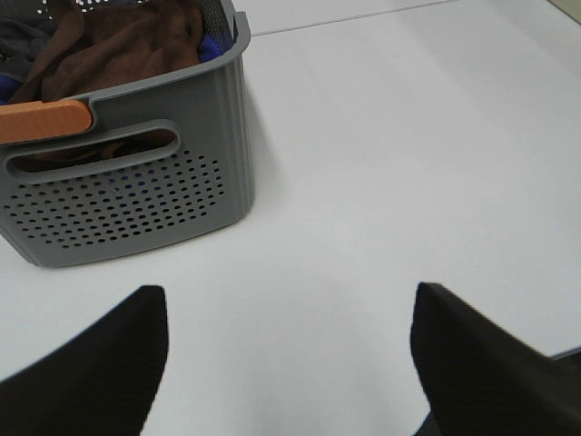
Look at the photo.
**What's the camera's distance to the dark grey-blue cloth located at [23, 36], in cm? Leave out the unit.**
53.0

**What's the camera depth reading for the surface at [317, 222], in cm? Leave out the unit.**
46.1

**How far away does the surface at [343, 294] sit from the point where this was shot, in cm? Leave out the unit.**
40.6

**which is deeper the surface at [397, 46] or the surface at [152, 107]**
surface at [397, 46]

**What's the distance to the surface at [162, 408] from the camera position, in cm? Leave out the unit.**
34.7

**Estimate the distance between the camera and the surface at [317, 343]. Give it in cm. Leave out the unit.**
37.7

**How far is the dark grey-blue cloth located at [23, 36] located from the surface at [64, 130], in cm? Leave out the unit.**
31.5

